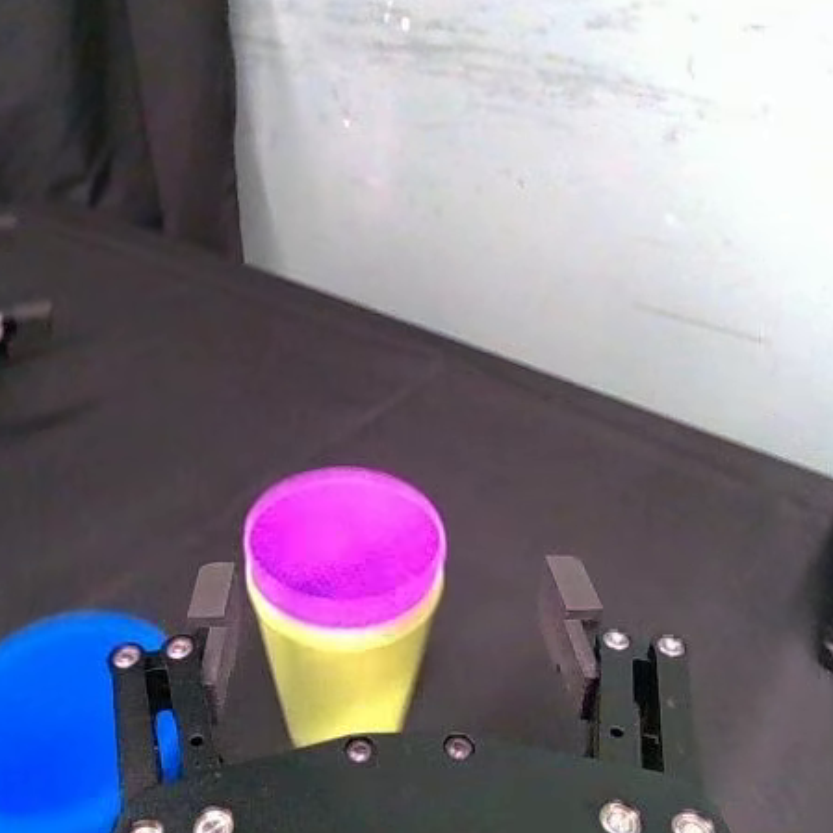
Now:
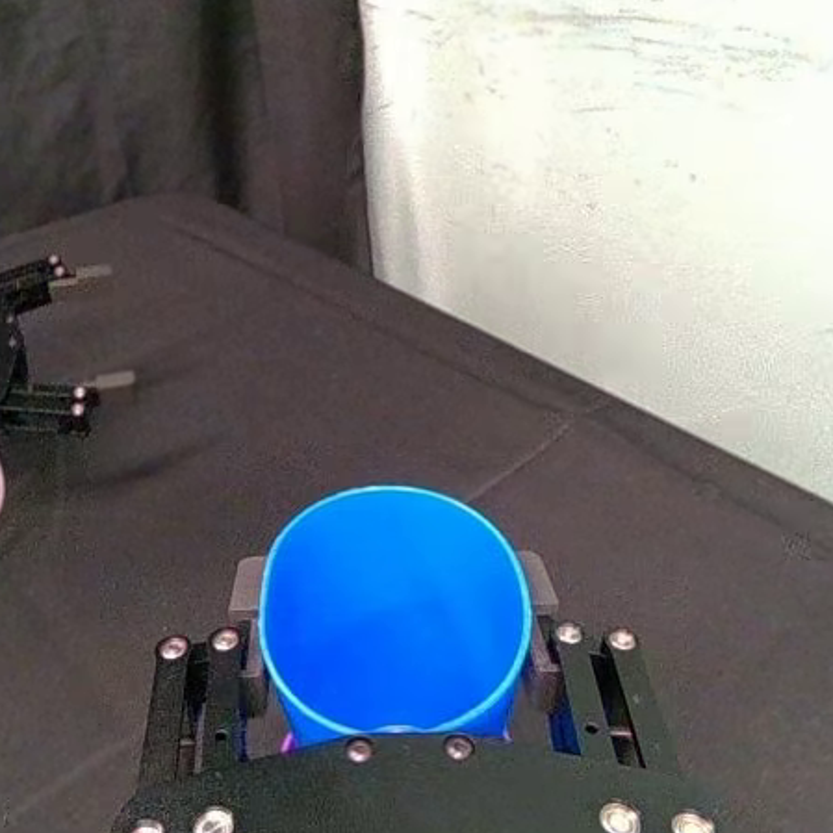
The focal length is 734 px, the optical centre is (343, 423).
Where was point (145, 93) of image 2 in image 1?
[14, 99]
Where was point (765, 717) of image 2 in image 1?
[609, 556]
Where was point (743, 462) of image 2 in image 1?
[578, 388]
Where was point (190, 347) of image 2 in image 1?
[79, 323]
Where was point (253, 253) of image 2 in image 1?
[131, 247]
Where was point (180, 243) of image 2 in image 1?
[57, 240]
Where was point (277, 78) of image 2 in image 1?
[146, 92]
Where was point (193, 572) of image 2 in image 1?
[108, 496]
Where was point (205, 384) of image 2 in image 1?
[98, 351]
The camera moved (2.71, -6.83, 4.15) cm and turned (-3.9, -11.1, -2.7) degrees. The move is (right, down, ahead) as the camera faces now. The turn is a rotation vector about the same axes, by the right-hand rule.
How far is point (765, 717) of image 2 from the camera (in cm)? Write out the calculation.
Match in image 1: (609, 556)
Lens distortion: small
With the camera's turn undone = (609, 556) rotated by (3.9, 11.1, 2.7) degrees = (774, 532)
Parallax in y = 532 - 717 = -185 px
Pixels from centre = 532 - 423 = 109 px
Depth = (focal length · move down - pixels from centre · move ahead) / parallax = (734 · (-6.83) - 109 · 4.15) / (-185) = (-5013.22 - 452.35) / (-185) = -5465.57 / (-185) = 29.5 cm
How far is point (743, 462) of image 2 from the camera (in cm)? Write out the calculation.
Match in image 1: (578, 388)
Lens distortion: small
With the camera's turn undone = (578, 388) rotated by (3.9, 11.1, 2.7) degrees = (752, 348)
Parallax in y = 348 - 462 = -114 px
Pixels from centre = 348 - 423 = -75 px
Depth = (focal length · move down - pixels from centre · move ahead) / parallax = (734 · (-6.83) - (-75) · 4.15) / (-114) = (-5013.22 - (-311.25)) / (-114) = -4701.97 / (-114) = 41.2 cm
